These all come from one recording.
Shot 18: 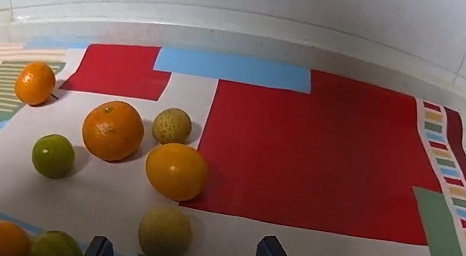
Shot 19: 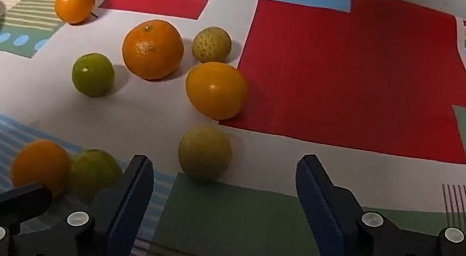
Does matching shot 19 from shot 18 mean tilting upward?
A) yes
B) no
B
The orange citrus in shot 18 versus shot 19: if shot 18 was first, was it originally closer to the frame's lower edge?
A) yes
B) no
A
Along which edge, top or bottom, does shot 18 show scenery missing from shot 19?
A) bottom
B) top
B
